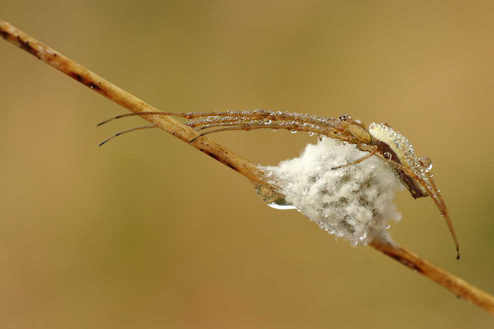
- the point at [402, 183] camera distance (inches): 1.2
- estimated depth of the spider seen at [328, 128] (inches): 1.2
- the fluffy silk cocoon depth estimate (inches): 1.2
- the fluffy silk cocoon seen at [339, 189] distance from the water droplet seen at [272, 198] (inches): 0.2
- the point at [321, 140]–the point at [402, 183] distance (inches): 0.3
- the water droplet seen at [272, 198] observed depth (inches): 1.3
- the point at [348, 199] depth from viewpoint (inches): 1.2
